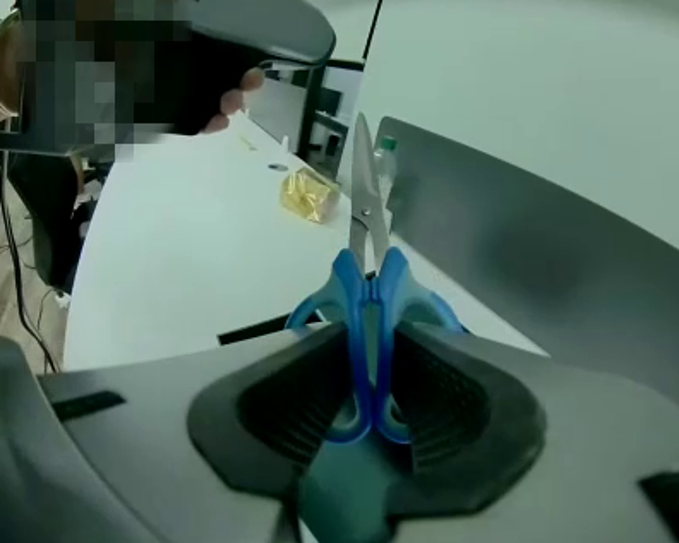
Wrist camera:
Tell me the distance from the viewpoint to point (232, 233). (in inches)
19.4 in
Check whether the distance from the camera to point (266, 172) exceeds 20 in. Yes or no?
yes
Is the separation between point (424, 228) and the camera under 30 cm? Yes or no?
no
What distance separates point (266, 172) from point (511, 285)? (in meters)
0.713 m
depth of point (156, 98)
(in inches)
4.0 in
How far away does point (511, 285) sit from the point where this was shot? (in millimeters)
382 mm
